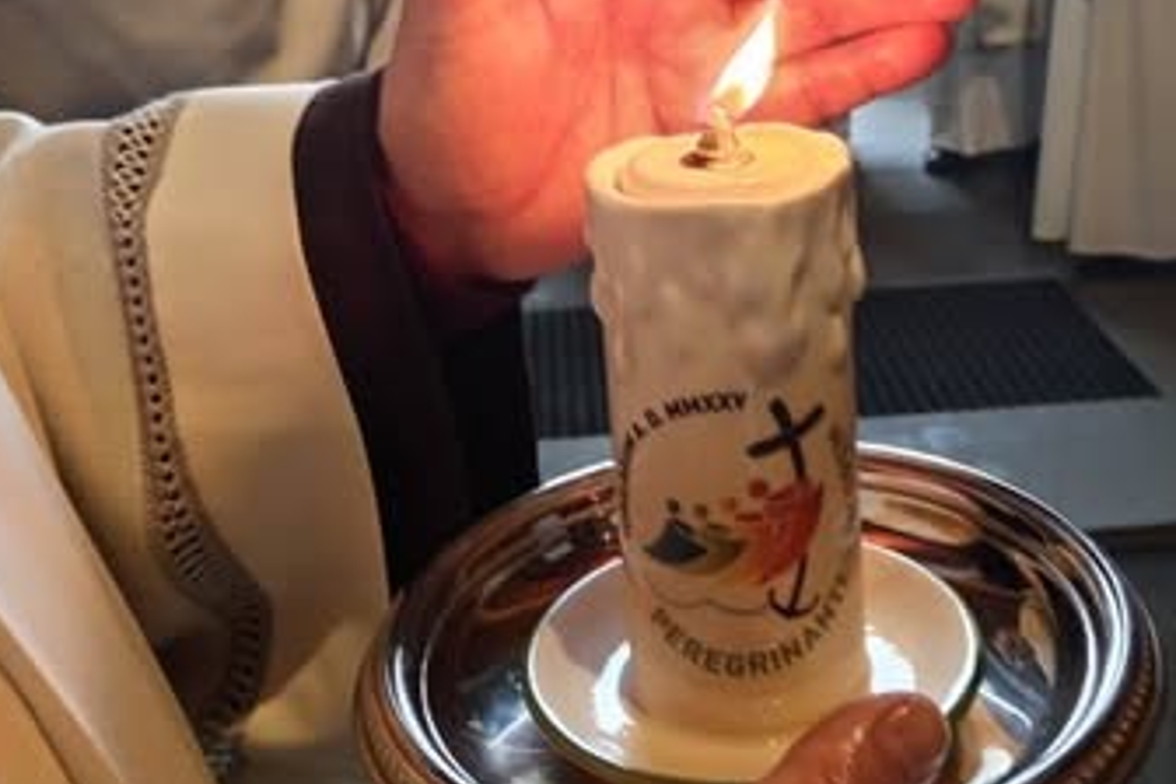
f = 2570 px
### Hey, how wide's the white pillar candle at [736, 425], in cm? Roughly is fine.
Approx. 7 cm

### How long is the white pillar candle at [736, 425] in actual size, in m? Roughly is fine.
Approx. 0.18 m

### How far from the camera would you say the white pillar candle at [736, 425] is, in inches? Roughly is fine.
Approx. 29 in

